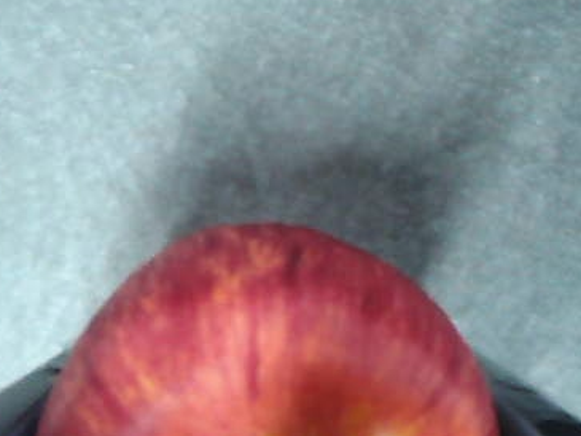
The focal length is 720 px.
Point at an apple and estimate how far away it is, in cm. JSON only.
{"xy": [268, 392], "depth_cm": 8.7}
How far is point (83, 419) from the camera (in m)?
0.090
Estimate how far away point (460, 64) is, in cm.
14.3
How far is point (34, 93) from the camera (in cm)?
14.7
